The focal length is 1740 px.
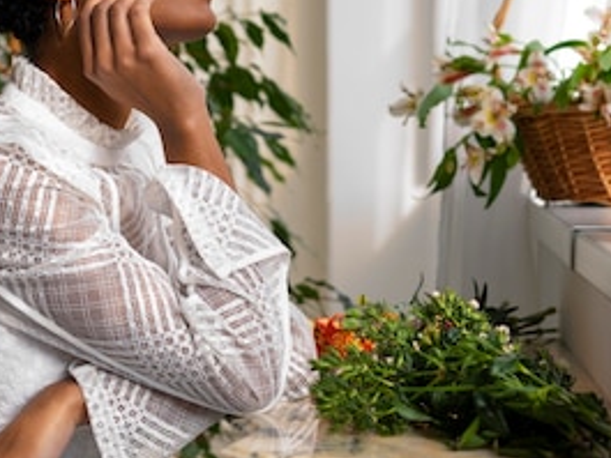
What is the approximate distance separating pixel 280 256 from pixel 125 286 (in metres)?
0.15

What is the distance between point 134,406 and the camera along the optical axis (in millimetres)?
1545

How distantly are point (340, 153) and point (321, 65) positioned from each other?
0.26 m

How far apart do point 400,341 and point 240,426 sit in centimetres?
21

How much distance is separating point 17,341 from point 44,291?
9 centimetres

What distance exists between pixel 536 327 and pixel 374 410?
783mm

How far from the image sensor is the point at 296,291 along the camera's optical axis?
3.16m

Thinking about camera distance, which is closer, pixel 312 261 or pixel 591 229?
pixel 591 229

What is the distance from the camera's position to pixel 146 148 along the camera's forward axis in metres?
1.78

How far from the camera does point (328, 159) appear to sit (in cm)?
387

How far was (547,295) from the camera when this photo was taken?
265cm

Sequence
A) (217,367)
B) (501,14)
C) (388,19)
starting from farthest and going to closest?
1. (388,19)
2. (501,14)
3. (217,367)

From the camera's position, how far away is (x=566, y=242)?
7.05 ft

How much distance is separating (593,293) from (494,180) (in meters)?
0.34

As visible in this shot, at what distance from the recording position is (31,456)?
1.47 meters

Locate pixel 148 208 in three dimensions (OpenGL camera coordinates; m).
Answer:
(-0.15, 0.02, -1.68)

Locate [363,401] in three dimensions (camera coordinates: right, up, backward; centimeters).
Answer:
(6, -17, -175)

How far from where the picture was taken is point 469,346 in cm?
179

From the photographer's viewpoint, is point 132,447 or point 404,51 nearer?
point 132,447

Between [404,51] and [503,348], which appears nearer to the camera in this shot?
[503,348]

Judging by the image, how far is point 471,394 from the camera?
5.68ft

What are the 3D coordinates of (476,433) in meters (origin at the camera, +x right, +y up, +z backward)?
(0.16, -0.20, -1.68)

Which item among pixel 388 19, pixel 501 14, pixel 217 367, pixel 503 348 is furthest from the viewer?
pixel 388 19
